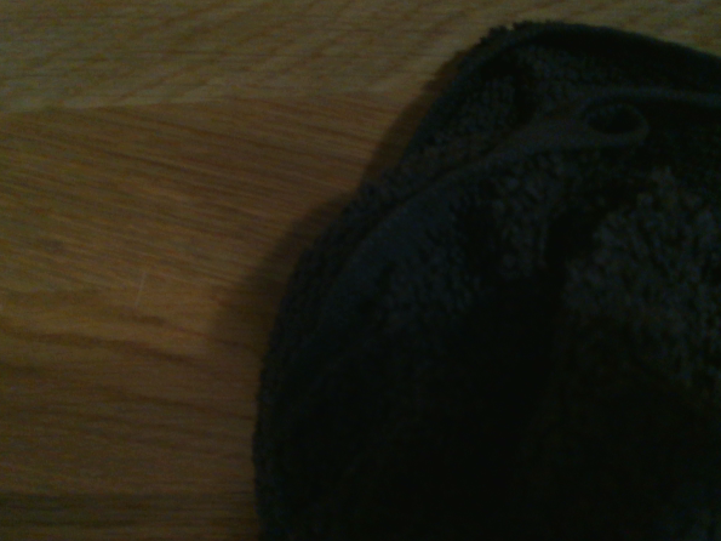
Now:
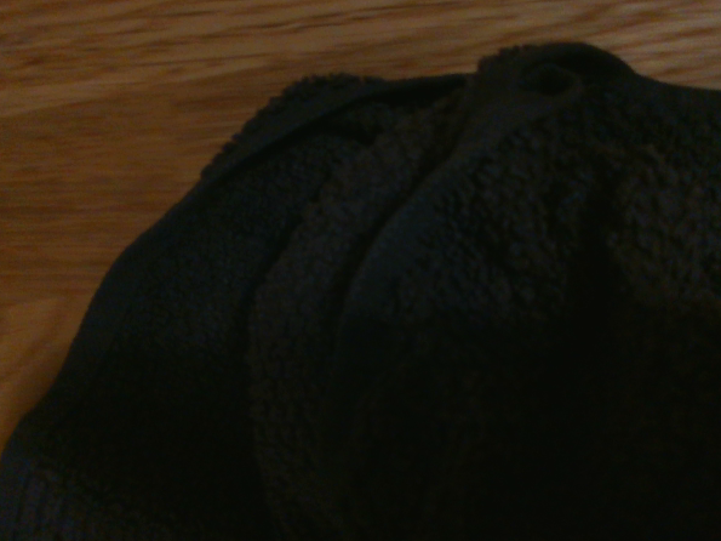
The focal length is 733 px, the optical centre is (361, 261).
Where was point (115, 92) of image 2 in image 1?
out of view
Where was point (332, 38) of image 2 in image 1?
out of view
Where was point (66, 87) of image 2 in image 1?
out of view
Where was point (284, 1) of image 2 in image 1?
out of view
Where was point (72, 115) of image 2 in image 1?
out of view
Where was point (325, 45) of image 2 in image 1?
out of view
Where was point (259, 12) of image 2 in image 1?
out of view
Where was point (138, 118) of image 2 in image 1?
out of view
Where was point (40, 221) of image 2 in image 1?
out of view
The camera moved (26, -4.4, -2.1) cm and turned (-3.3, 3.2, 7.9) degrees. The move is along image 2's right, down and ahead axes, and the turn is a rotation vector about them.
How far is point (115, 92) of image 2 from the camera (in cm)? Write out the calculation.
In image 1: out of view, so can't triangulate
Estimated depth ≈ 19.4 cm
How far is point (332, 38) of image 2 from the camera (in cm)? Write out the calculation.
In image 1: out of view, so can't triangulate
Estimated depth ≈ 19.0 cm
